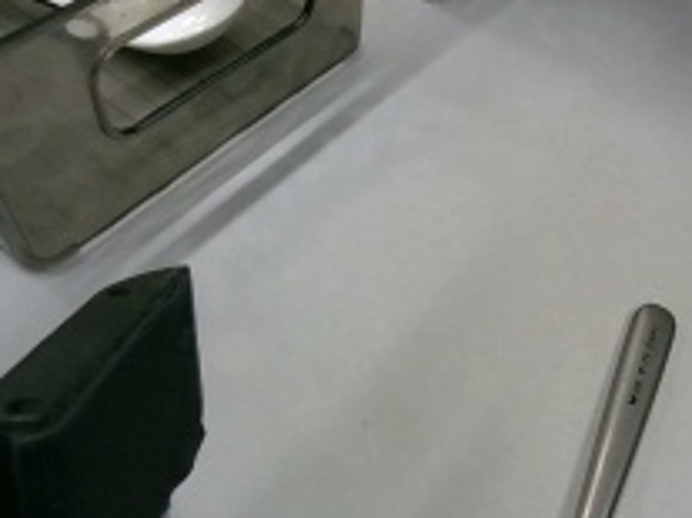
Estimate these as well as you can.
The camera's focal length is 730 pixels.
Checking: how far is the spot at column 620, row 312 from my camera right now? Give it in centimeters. around 21.5 cm
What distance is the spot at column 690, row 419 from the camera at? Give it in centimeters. around 19.5 cm
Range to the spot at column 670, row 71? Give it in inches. around 11.2 in
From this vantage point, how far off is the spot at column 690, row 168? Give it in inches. around 10.0 in
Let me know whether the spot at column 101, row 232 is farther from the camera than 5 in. yes
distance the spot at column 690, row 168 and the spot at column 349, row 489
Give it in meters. around 0.169 m
